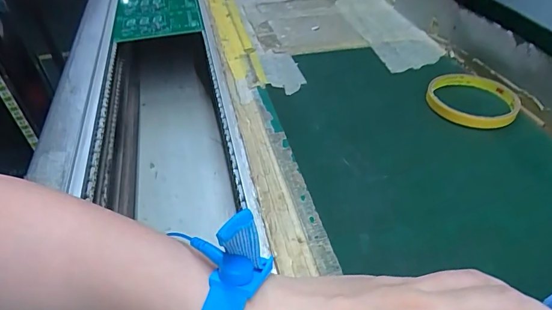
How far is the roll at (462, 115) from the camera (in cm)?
38.5
